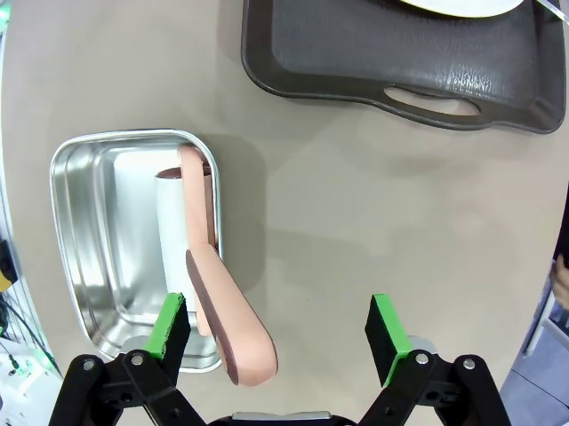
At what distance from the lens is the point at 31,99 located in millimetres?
217

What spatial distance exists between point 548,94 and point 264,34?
0.824 feet

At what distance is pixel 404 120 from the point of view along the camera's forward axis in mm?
233

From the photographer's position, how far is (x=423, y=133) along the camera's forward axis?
23.6cm

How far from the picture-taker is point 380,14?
205 mm

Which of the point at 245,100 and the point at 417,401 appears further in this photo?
the point at 245,100

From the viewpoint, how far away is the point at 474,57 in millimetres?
212

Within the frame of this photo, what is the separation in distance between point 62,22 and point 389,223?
0.344 m

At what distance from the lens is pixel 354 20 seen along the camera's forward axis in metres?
0.207

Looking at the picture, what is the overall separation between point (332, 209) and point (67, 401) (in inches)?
8.70

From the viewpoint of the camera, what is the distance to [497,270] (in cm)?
27.4

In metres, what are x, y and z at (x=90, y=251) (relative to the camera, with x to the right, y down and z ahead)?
(-0.164, 0.026, 0.235)

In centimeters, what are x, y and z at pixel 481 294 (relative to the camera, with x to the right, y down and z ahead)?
(20.1, 7.6, 28.2)

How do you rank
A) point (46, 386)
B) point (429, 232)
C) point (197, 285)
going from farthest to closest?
point (46, 386)
point (429, 232)
point (197, 285)

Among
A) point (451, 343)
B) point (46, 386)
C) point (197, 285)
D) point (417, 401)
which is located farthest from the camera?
point (46, 386)

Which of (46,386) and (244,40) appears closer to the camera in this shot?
(244,40)

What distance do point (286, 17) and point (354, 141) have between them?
0.358 feet

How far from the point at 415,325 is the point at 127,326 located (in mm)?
278

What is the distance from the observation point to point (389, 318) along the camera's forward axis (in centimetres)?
11.2

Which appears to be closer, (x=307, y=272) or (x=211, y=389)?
(x=307, y=272)

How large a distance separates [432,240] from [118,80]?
0.979 feet

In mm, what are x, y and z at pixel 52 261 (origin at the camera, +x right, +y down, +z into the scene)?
(-234, 41, 262)

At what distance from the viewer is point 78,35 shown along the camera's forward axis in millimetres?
204
